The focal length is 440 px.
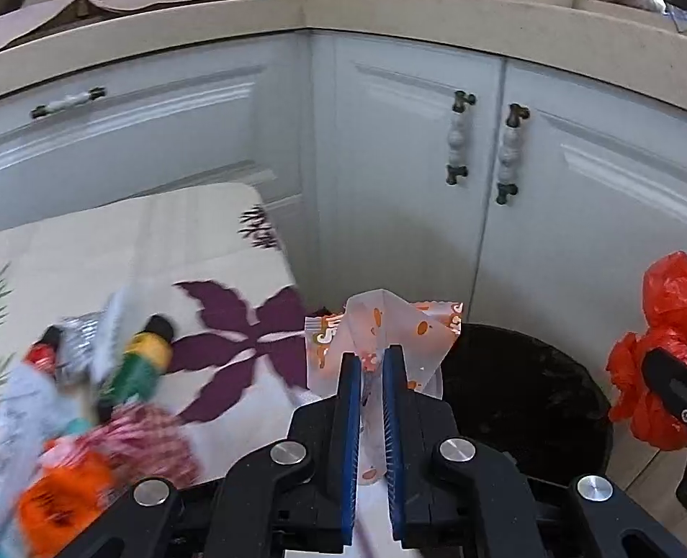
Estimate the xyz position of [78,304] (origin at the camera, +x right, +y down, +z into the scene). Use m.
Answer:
(-0.186, 0.020, 0.268)

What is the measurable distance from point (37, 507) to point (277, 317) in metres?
0.17

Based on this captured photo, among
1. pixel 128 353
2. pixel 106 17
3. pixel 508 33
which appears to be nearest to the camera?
pixel 128 353

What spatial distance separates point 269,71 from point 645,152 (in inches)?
23.06

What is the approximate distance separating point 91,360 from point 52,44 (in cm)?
50.4

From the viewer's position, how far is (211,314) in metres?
0.26

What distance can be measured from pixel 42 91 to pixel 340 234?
0.59 meters

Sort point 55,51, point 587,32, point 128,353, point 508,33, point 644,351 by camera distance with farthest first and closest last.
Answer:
point 55,51, point 508,33, point 587,32, point 128,353, point 644,351

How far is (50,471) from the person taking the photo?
0.427 ft

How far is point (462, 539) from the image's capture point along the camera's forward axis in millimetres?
65

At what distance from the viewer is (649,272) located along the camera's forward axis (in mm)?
177

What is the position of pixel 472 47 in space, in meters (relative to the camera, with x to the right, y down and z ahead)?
(0.138, -0.253, 0.421)

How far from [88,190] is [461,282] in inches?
22.98

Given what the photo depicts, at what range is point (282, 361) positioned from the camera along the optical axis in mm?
228

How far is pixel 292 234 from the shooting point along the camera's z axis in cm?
89.4

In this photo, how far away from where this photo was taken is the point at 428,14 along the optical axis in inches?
17.46

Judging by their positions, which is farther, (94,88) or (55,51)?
(94,88)

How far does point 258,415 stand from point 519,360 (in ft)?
1.24

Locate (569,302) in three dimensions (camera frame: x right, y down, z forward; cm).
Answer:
(26.2, 3.0, 46.8)

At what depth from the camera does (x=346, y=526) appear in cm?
6.6

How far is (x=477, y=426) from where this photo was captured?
20.86 inches

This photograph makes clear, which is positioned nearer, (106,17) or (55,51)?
(55,51)

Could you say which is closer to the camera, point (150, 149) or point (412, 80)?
point (412, 80)
